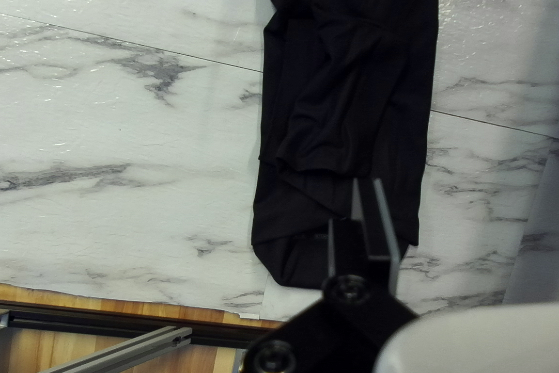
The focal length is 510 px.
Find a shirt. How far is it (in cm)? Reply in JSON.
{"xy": [339, 100], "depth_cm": 50.6}
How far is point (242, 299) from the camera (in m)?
0.589
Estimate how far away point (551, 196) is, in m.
0.633
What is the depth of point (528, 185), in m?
0.623
